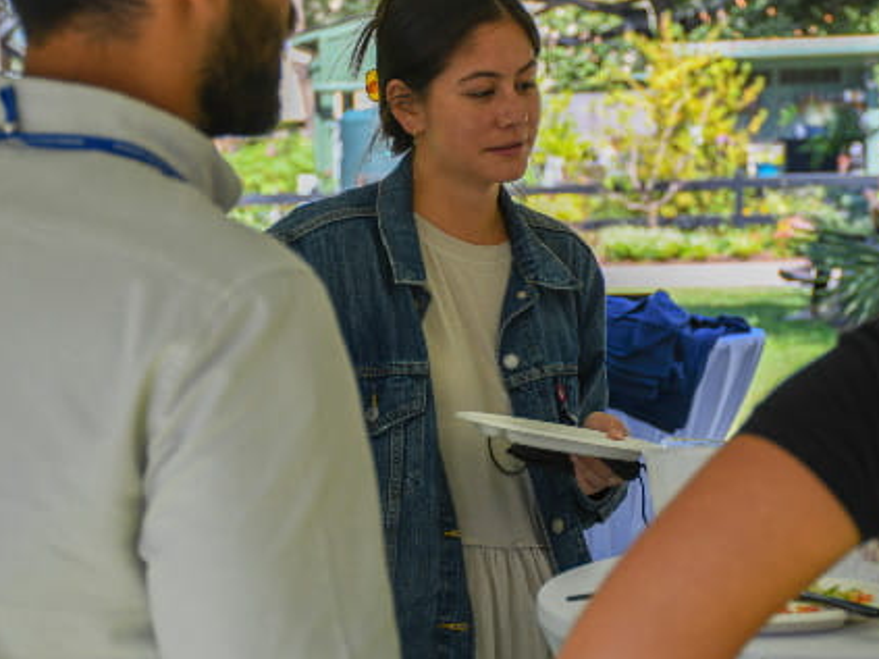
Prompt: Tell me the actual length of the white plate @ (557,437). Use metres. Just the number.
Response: 0.20

